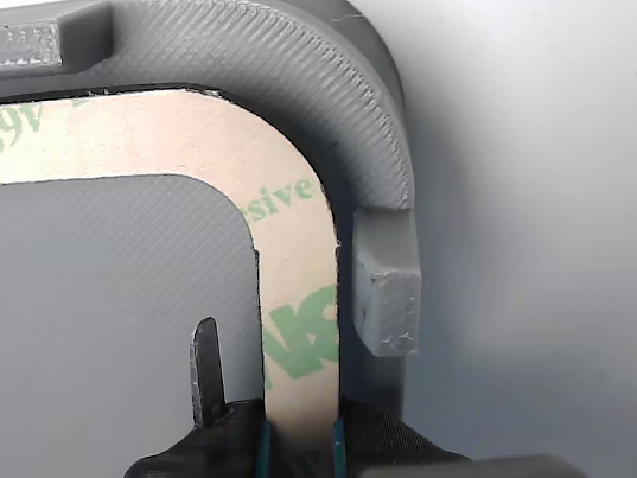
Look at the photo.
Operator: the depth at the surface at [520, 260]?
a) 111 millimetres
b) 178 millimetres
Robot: b
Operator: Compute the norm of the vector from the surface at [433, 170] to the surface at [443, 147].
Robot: 5 millimetres
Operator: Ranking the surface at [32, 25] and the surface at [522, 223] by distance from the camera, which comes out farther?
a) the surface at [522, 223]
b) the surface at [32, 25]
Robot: a
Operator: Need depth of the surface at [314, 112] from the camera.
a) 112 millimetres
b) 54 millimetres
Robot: a
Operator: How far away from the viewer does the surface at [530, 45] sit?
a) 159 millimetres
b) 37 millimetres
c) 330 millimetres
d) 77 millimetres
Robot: a
